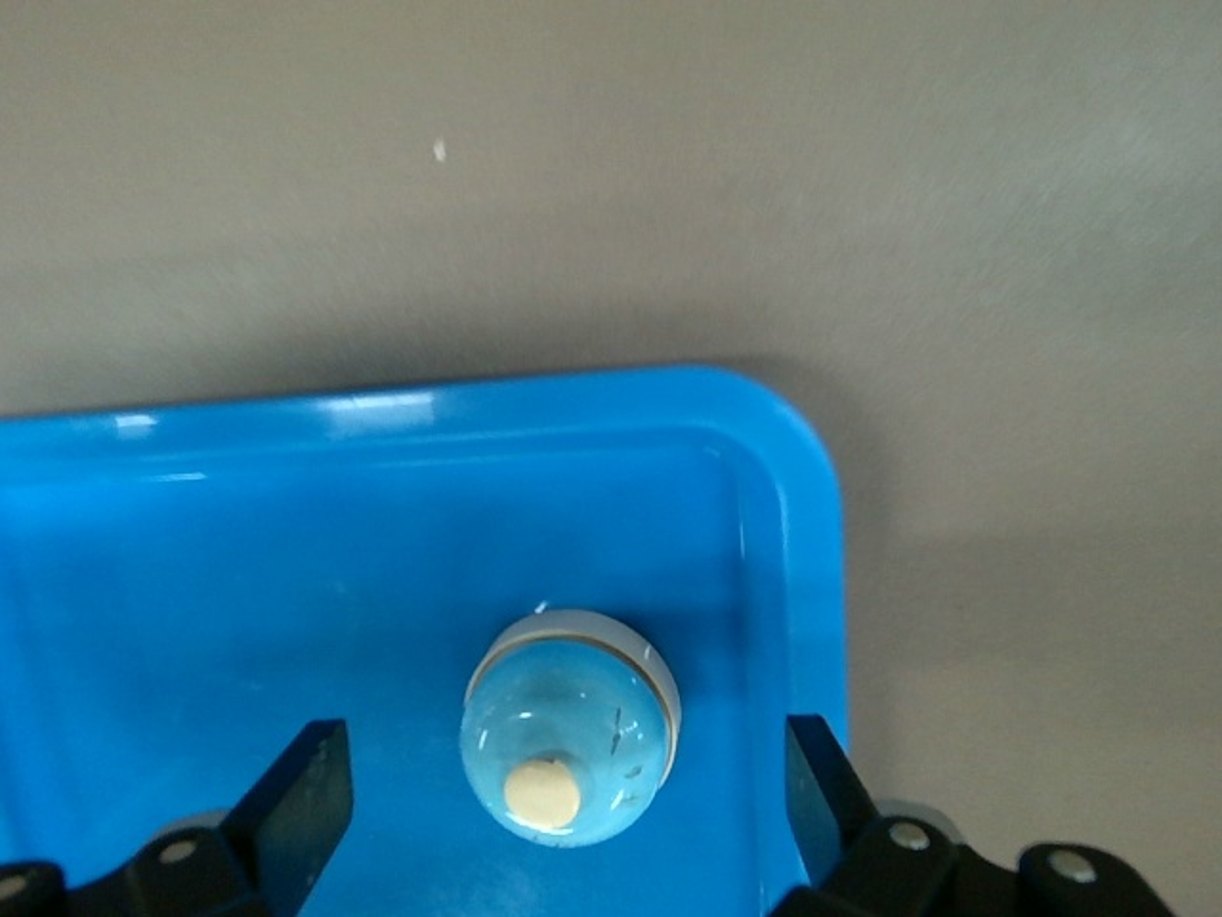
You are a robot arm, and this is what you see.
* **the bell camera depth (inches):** 7.5
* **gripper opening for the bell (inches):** 2.4
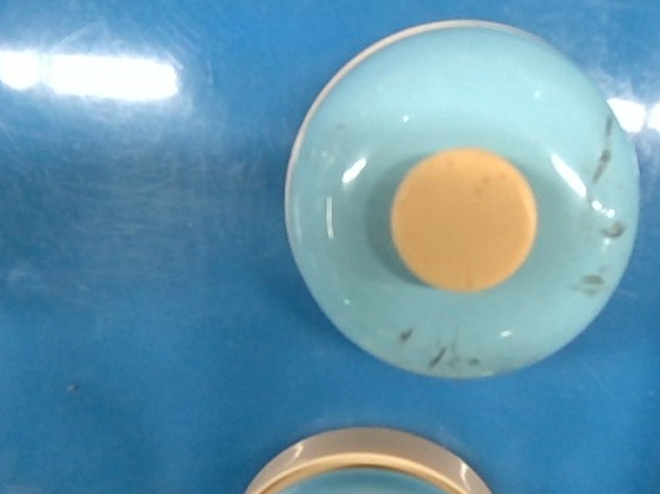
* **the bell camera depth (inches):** 3.5
